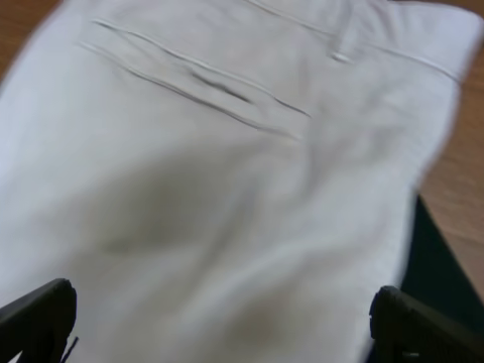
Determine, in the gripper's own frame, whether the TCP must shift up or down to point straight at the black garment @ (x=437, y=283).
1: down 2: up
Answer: 1
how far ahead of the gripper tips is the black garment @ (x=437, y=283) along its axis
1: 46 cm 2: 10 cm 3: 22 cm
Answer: 2
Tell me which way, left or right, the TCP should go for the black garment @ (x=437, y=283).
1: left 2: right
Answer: 2
